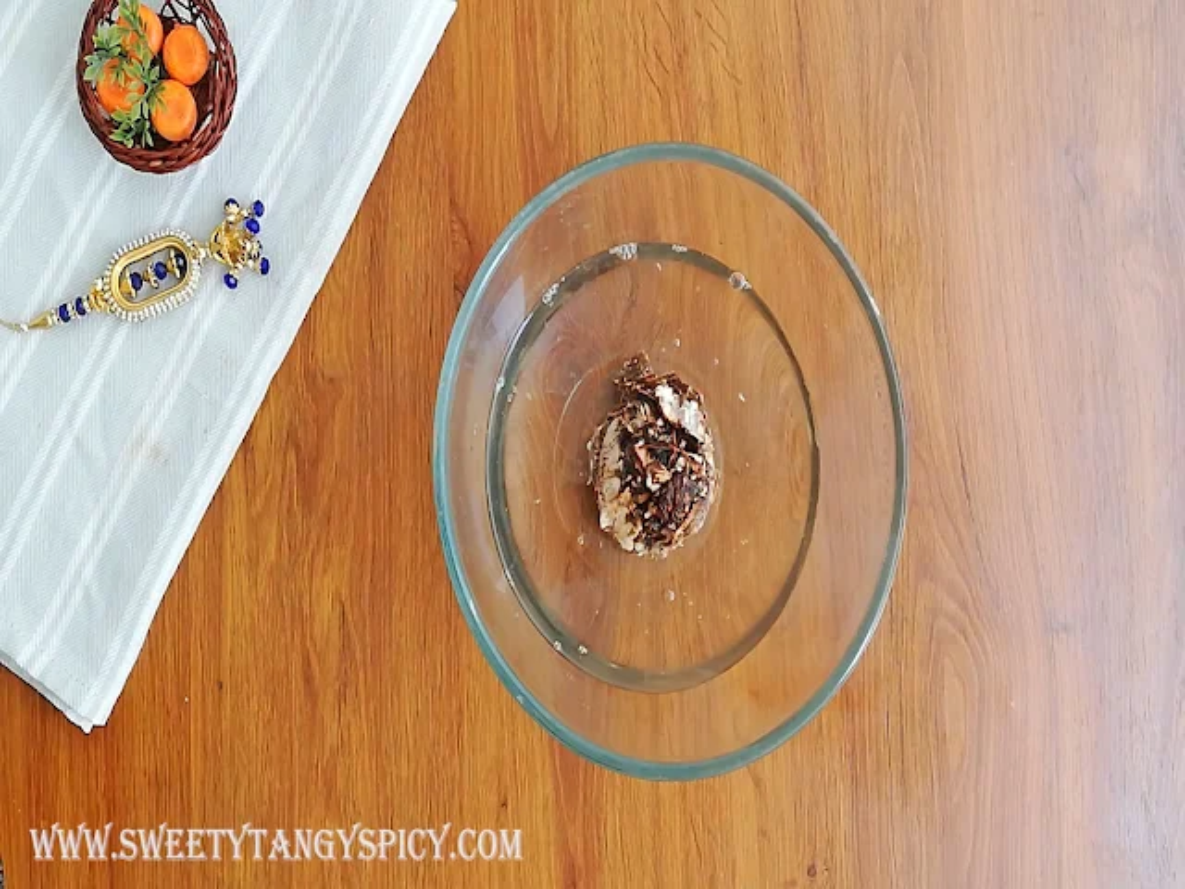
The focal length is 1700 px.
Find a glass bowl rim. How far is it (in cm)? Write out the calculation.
Location: (443, 449)
Opposite edges: (648, 143), (676, 776)
Apparent size = √((676 - 648)² + (776 - 143)²) = 634 px
Physical size ≈ 21.7 cm
Depth = focal length × physical size / apparent size = 1700 × 21.7 / 634 = 58.2 cm
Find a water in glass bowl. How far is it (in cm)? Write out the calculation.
Location: (560, 499)
Opposite edges: (648, 243), (656, 688)
Apparent size = √((656 - 648)² + (688 - 243)²) = 445 px
Physical size ≈ 16.0 cm
Depth = focal length × physical size / apparent size = 1700 × 16.0 / 445 = 61.1 cm
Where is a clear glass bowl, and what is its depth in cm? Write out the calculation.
Location: (773, 434)
Opposite edges: (661, 145), (678, 773)
Apparent size = √((678 - 661)² + (773 - 145)²) = 628 px
Physical size ≈ 22.3 cm
Depth = focal length × physical size / apparent size = 1700 × 22.3 / 628 = 60.4 cm
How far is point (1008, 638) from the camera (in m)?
0.633
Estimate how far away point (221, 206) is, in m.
0.629
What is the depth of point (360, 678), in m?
0.627
